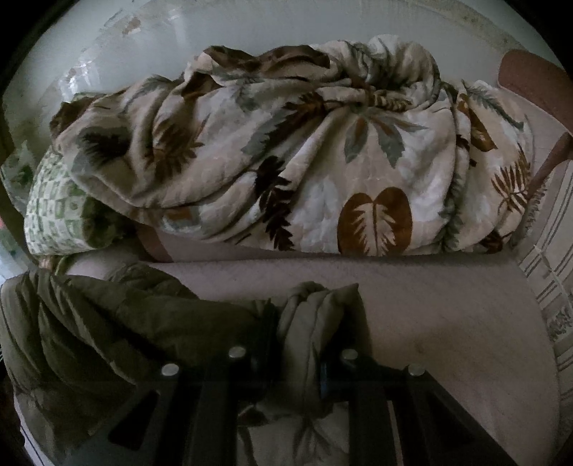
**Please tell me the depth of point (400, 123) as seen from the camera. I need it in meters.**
0.265 meters

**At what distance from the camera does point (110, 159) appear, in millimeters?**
241 millimeters

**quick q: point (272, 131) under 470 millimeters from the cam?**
Yes

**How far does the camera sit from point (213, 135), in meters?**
0.287 meters

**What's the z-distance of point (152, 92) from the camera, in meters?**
0.282 meters

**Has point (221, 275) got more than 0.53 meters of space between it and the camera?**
No

